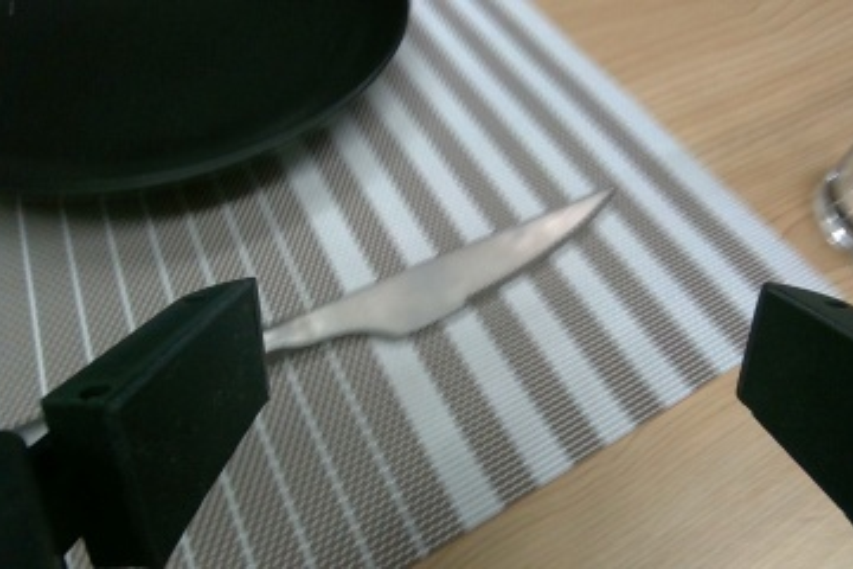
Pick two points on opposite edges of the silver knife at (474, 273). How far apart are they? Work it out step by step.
Physical size ~ 10.5 cm
Opposite edges: (291, 350), (580, 229)
Apparent size = sqrt((580 - 291)**2 + (350 - 229)**2) = 313 px
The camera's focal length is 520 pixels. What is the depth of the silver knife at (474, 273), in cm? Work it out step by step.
Depth = focal length * physical size / apparent size = 520 * 10.5 / 313 = 17.4 cm
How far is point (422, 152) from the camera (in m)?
0.204
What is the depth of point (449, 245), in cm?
18.0
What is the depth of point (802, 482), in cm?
14.2
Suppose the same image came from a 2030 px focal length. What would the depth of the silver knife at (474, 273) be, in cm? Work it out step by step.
Depth = focal length * physical size / apparent size = 2030 * 10.5 / 313 = 68.1 cm
